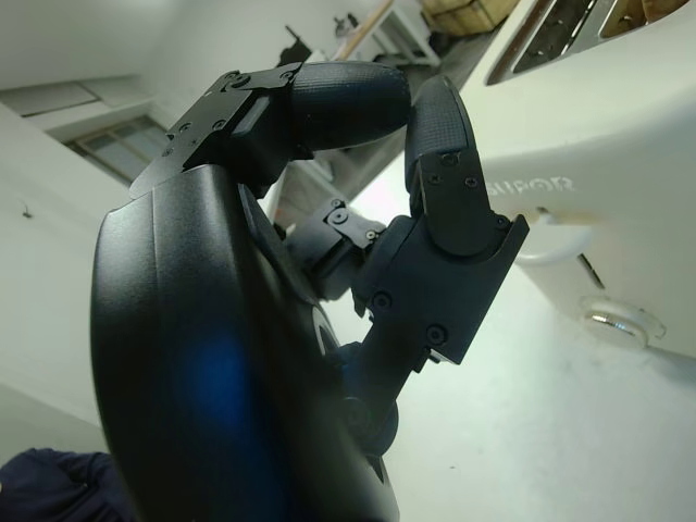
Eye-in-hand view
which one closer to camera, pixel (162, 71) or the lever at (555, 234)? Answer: the lever at (555, 234)
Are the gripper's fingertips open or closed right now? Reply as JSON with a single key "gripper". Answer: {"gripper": "closed"}
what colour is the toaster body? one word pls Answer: White
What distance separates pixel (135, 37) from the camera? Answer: 3.39m
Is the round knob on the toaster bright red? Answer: No, the round knob is white or cream with a silvery face.
